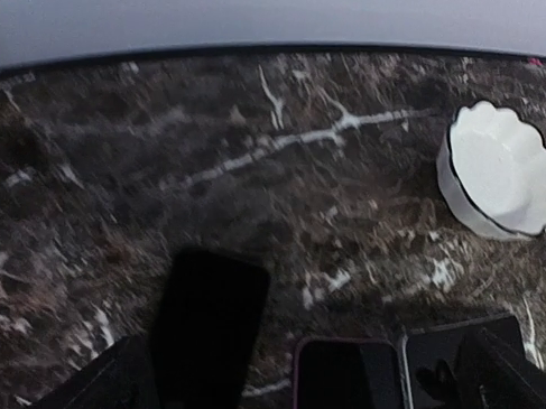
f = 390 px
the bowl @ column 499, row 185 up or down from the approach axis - down
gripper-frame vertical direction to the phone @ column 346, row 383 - down
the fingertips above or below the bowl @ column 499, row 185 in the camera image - below
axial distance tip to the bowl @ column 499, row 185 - 24 cm
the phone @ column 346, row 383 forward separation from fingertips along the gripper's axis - 6 cm
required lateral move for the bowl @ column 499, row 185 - right
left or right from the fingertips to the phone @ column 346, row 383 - right
